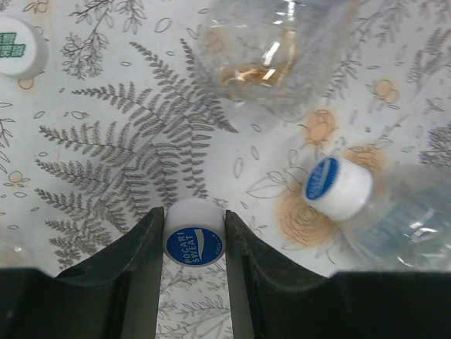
(1) Seen from the camera, does reaching the white bottle cap @ (194, 243) from its left put the hand between the labelled bottle @ (393, 213) and the white bottle cap @ (194, 243)?
Solution: no
(2) If I put my fingers on the right side of the white bottle cap @ (194, 243), from the camera's view, are they between the white bottle cap @ (194, 243) and the labelled bottle @ (393, 213)?
Solution: yes
